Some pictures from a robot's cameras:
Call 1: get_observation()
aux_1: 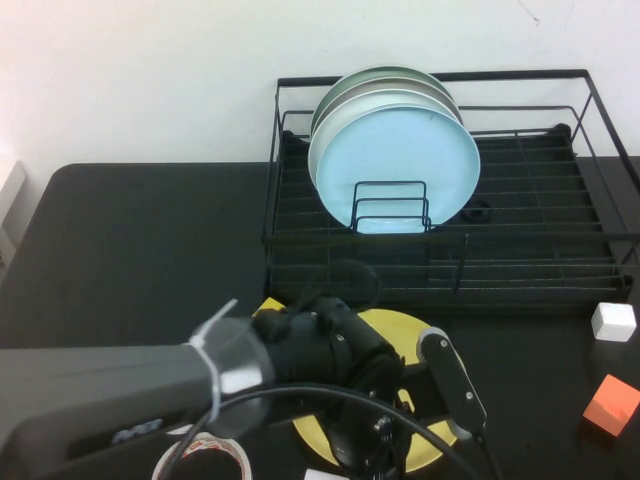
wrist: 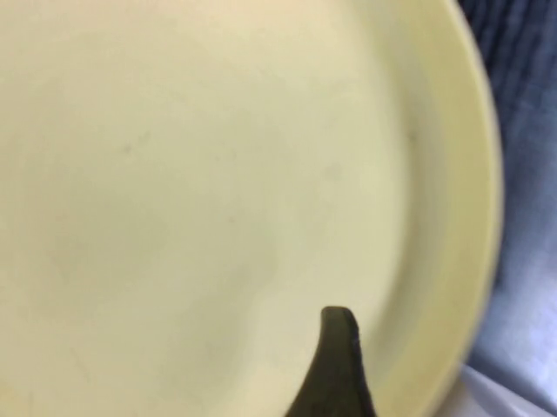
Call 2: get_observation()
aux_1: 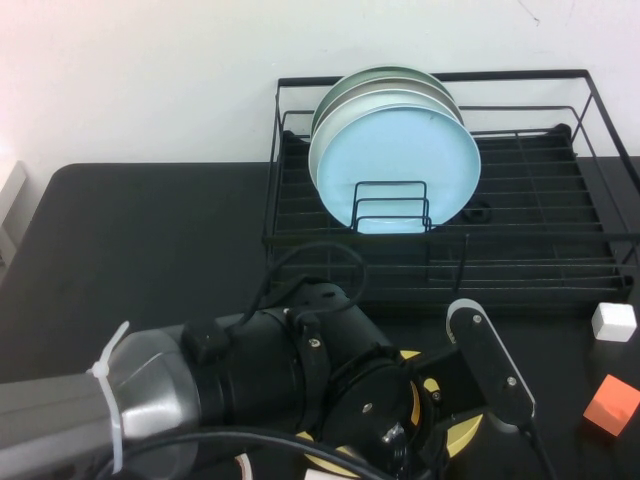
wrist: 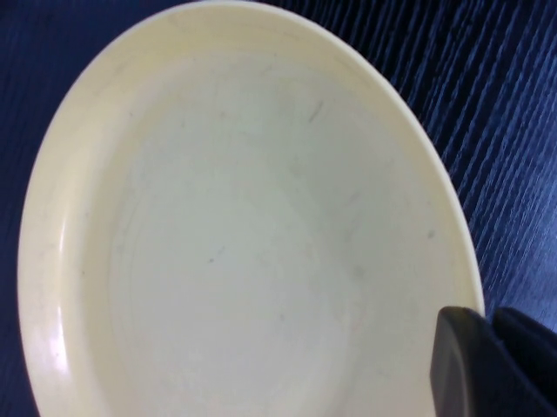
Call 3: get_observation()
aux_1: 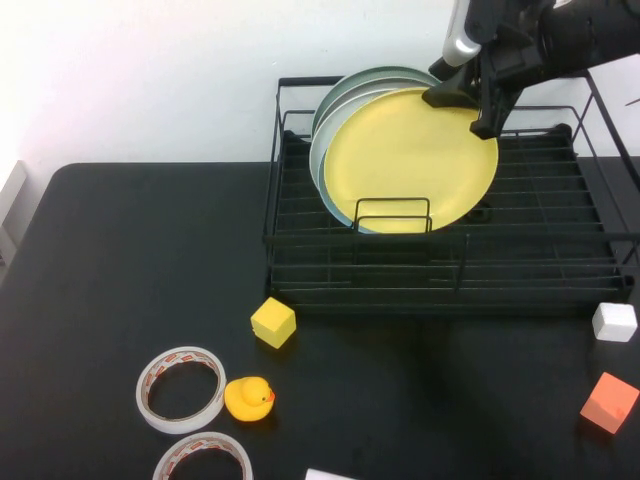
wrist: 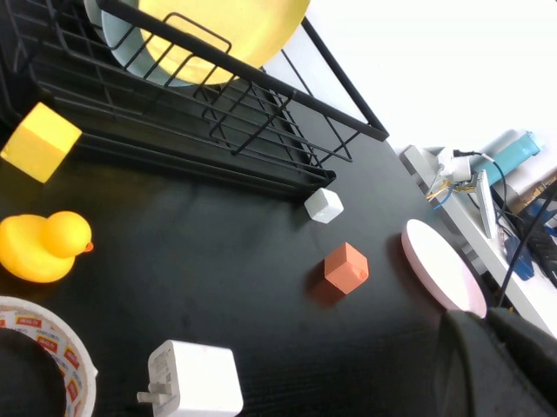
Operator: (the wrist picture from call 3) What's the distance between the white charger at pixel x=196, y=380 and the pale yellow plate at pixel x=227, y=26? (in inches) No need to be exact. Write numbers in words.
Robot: Fifteen inches.
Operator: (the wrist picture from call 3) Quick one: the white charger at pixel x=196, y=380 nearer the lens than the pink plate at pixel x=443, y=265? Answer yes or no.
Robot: Yes.
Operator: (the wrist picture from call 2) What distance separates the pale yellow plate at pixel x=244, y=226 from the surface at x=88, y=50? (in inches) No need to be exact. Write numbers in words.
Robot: Five inches.
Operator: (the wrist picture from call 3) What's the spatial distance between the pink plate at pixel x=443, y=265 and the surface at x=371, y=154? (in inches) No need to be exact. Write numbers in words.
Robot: Ten inches.
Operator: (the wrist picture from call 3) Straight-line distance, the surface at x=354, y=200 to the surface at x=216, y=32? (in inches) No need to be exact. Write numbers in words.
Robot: Fourteen inches.
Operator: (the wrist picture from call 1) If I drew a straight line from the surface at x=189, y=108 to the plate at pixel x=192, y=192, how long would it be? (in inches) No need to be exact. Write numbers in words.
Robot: One inch.
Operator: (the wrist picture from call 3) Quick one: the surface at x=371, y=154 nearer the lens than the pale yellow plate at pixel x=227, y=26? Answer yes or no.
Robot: No.
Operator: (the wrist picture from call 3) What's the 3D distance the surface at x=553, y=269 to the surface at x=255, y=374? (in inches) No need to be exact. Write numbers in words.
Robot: Sixty-one inches.
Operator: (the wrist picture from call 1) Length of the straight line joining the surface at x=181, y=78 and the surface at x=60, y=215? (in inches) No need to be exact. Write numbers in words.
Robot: Two inches.
